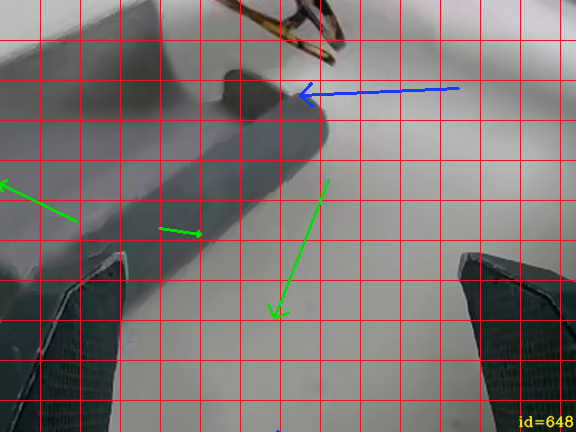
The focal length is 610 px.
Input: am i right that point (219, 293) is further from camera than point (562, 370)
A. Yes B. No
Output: A.
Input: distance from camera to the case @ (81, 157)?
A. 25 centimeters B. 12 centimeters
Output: A.
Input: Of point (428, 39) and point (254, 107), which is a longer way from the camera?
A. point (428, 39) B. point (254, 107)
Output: A.
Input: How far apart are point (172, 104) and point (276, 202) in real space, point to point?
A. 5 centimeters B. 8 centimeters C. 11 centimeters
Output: B.
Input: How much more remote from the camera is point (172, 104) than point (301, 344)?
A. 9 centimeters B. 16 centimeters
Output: A.
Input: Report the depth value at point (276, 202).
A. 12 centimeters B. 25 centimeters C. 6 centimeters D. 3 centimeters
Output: B.
